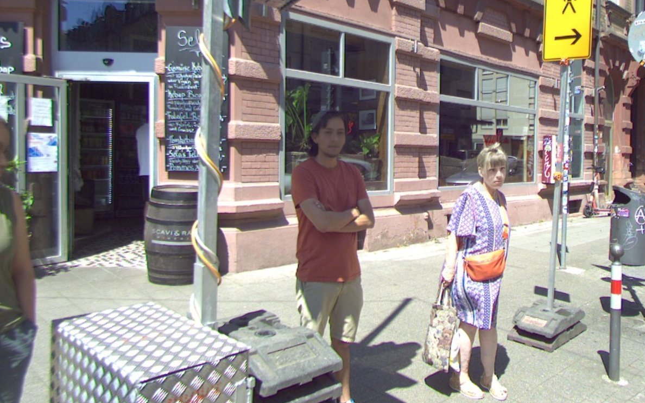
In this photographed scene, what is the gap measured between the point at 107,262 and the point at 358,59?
175 inches

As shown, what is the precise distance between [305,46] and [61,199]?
622 cm

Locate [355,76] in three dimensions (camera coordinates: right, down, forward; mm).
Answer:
(465, -1674, 7432)

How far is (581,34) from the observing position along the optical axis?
392 cm

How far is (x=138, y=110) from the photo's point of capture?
260 inches

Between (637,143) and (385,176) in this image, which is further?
(637,143)

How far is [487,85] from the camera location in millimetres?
15527

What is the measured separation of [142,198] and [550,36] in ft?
13.5

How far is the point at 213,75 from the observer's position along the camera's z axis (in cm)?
615

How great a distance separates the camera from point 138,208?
565cm

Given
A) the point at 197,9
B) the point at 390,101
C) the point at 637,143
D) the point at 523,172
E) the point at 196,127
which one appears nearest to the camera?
the point at 197,9

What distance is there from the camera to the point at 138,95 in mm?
6608

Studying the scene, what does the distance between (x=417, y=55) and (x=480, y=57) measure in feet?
5.89

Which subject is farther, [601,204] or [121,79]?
[601,204]

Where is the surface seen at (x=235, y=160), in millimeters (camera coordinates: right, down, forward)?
(-981, -464, 6396)

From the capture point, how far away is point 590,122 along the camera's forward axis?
12.5 m

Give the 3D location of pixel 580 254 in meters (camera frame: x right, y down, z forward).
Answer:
(3.74, 0.75, 7.48)

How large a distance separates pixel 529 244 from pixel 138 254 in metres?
5.78

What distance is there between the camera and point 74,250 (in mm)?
7424

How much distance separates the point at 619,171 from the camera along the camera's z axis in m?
14.2

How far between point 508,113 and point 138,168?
27.1 ft

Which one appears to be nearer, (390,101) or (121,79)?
(121,79)

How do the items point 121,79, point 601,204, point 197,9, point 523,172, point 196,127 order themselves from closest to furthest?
point 197,9 < point 196,127 < point 121,79 < point 523,172 < point 601,204
